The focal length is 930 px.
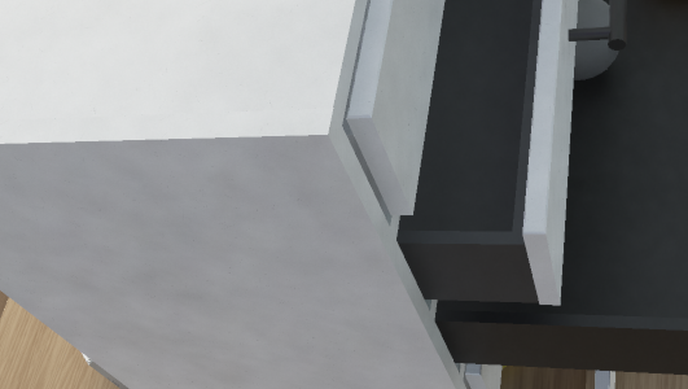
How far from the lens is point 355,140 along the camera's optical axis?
44.1cm

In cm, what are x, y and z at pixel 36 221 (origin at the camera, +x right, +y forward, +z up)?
(-17.1, 52.1, -1.5)

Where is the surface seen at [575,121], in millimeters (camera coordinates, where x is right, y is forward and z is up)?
(184, 742, 58)

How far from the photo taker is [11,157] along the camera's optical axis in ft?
1.52

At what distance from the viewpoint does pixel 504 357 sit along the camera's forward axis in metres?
0.64

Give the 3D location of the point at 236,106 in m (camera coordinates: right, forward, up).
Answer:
(-0.048, 0.422, 0.039)

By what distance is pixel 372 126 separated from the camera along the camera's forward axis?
425 millimetres

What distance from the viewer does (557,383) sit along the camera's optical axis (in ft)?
2.79

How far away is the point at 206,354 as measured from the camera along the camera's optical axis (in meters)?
0.67

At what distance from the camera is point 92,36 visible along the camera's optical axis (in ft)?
1.56

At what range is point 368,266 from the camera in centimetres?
50.1

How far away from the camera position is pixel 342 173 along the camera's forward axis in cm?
42.3
